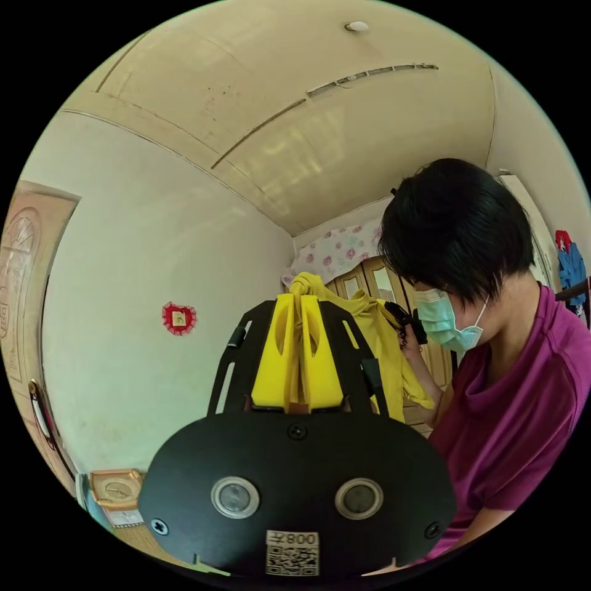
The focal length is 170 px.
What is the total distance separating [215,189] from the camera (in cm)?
161.3

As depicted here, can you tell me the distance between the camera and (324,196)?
2.177 metres

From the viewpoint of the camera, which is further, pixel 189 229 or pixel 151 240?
pixel 189 229

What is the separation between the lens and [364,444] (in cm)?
4.2

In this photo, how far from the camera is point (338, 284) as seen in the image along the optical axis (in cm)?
200.9

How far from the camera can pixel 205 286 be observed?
1.457 m

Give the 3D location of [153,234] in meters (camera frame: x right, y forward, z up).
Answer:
(-1.168, 1.051, 0.535)

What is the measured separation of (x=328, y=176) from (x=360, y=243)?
3.325 ft

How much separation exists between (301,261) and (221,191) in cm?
131.5

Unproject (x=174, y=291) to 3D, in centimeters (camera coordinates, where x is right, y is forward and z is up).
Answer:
(-99.8, 119.6, 7.7)

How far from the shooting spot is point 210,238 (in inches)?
60.73

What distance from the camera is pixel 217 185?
163.6 cm

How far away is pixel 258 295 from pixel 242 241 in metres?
0.669

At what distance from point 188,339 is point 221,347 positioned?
334 millimetres

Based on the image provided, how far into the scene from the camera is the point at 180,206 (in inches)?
49.71

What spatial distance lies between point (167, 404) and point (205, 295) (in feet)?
3.192

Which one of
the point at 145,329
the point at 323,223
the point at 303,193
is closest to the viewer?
the point at 145,329

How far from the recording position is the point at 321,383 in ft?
0.221

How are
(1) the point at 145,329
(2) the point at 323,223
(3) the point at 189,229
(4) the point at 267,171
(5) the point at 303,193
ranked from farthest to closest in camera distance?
(2) the point at 323,223 > (5) the point at 303,193 > (4) the point at 267,171 > (3) the point at 189,229 > (1) the point at 145,329

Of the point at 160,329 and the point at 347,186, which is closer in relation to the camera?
the point at 160,329

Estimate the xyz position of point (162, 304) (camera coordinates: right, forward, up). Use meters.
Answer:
(-1.044, 1.094, -0.026)

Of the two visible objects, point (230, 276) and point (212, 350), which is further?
point (230, 276)

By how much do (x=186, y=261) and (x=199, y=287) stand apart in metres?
0.259
